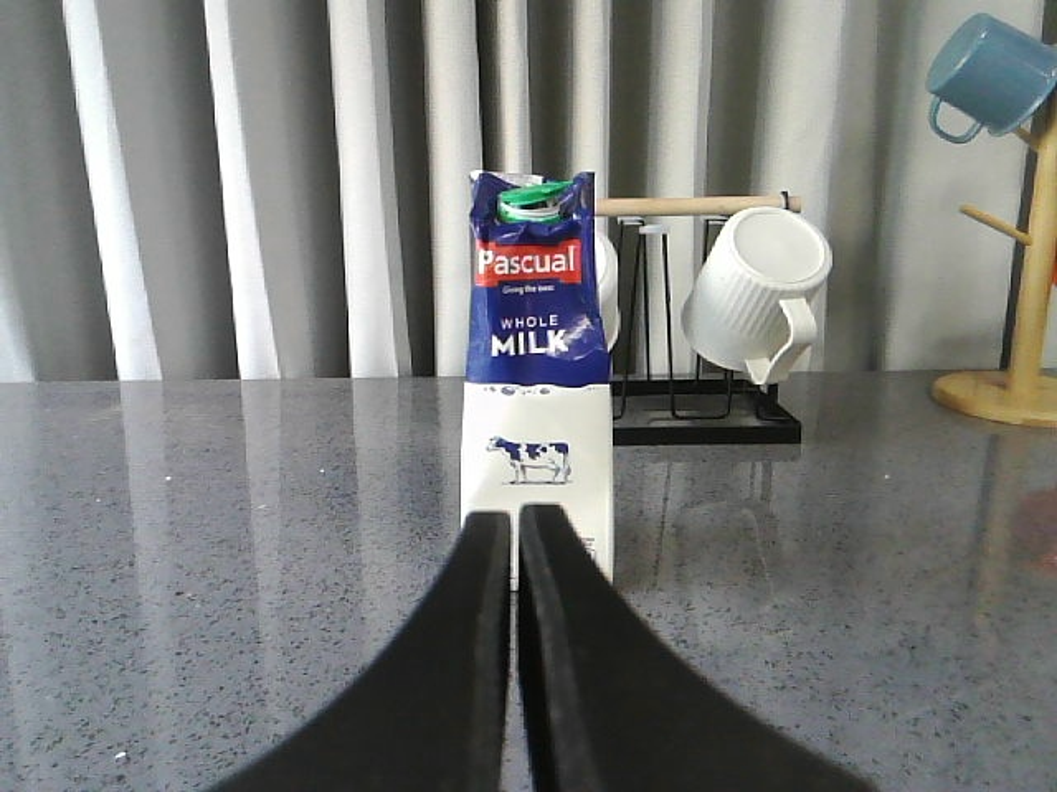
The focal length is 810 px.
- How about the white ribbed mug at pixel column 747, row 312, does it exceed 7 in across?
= Nope.
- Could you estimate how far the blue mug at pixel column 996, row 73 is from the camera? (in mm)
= 609
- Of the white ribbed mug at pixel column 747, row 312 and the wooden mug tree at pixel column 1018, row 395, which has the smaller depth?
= white ribbed mug
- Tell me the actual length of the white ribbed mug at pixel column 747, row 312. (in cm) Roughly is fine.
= 12
